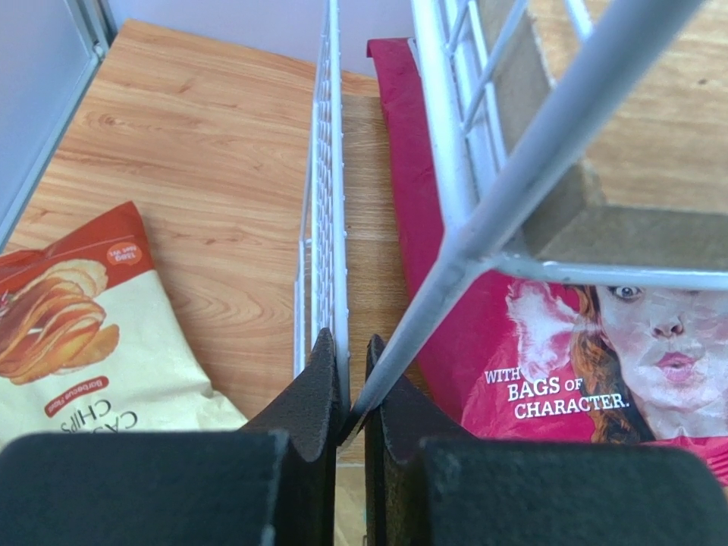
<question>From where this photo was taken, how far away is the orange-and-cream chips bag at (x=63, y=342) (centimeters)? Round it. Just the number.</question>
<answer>35</answer>
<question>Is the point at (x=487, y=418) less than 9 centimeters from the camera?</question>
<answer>no</answer>
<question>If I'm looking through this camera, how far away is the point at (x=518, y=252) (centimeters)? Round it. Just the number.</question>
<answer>6</answer>
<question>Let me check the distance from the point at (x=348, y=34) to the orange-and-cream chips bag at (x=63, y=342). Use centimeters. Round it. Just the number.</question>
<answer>43</answer>
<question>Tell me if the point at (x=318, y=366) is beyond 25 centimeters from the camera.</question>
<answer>no</answer>
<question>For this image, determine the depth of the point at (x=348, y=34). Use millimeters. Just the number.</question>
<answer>557</answer>
